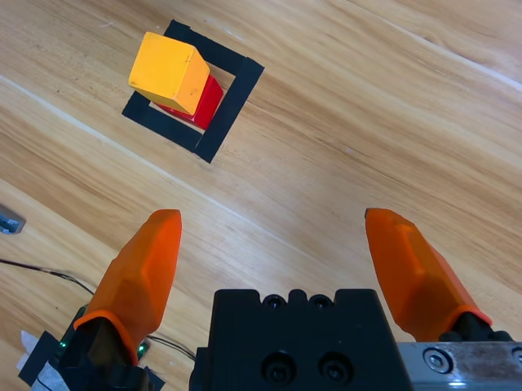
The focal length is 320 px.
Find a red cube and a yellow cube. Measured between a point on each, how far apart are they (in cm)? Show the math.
Red cube: pixel (213, 93), depth ≈ 27.3 cm
Yellow cube: pixel (169, 73), depth ≈ 22.1 cm
Gap across the image ≈ 2.3 cm
Depth gap = 27.3 - 22.1 = 5.2 cm
Distance = √(gap across the image² + depth gap²) = √(2.3² + 5.2²) = 5.7 cm
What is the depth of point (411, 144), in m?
0.28
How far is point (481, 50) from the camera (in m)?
0.27
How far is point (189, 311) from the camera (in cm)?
30.2
